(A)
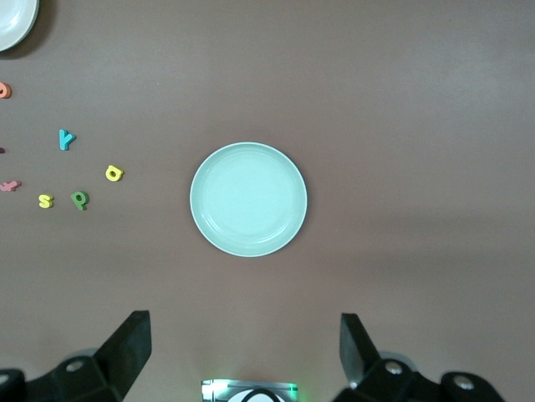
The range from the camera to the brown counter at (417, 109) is 527 mm.
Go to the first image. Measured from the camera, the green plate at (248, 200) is 566 mm away.
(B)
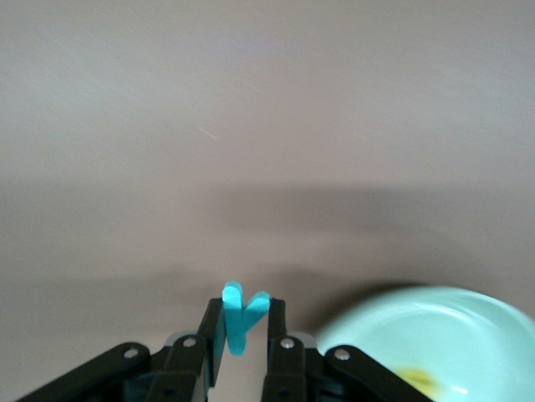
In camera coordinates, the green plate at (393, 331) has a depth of 229 mm.
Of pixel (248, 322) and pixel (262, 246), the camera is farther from pixel (262, 246).
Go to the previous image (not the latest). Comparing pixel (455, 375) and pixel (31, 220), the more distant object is pixel (31, 220).
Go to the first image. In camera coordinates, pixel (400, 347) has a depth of 624 mm.
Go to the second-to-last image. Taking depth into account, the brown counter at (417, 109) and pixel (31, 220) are 714 mm apart.
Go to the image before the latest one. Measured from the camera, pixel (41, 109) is 549 mm away.
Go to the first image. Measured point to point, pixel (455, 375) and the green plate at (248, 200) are 479 mm apart.
